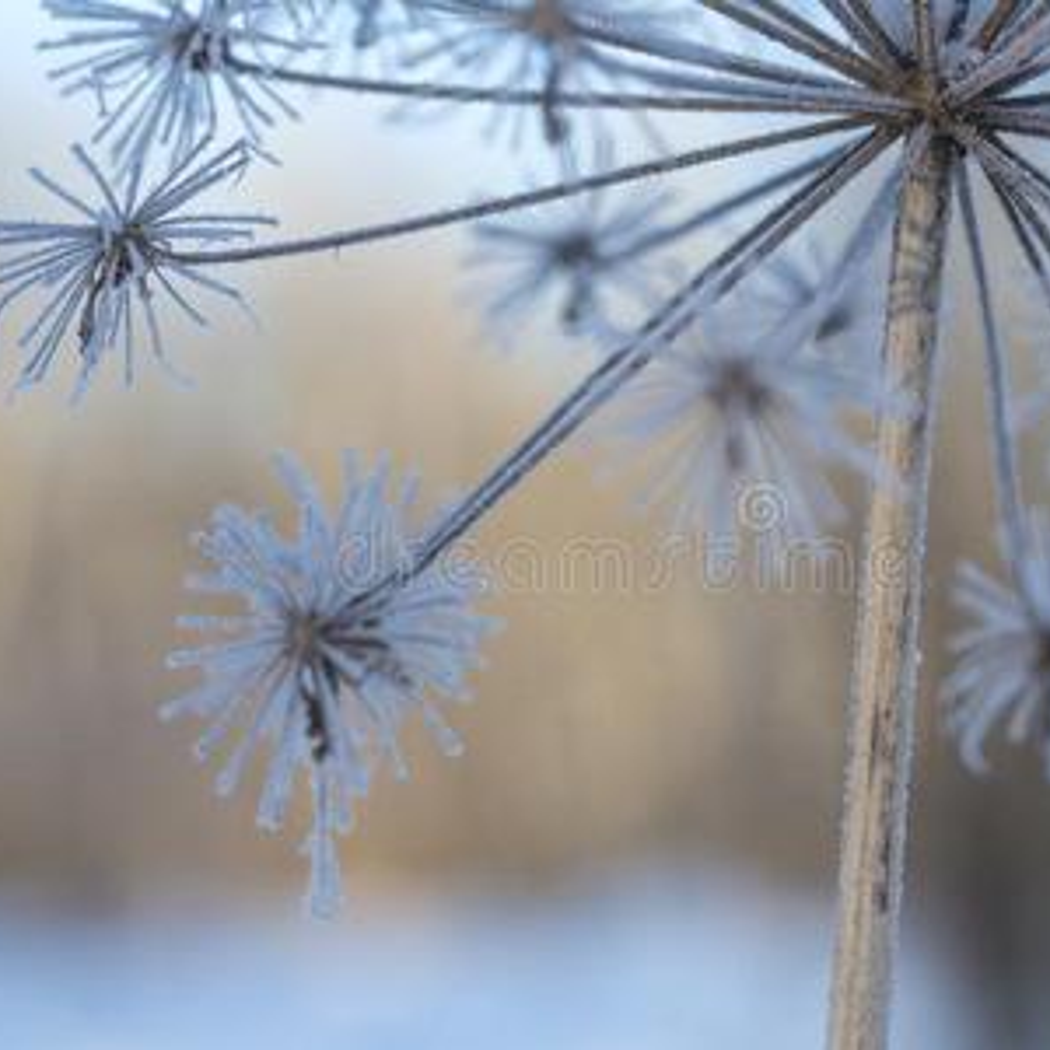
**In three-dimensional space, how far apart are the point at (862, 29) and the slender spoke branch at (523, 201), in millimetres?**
It comes to 32 mm.

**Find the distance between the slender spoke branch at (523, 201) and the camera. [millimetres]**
I'd say 301 mm.

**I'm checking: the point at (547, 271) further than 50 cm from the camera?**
No

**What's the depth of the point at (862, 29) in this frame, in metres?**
0.301 m from the camera.

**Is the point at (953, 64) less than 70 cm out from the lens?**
Yes

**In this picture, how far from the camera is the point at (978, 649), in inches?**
Approximately 14.4 in.

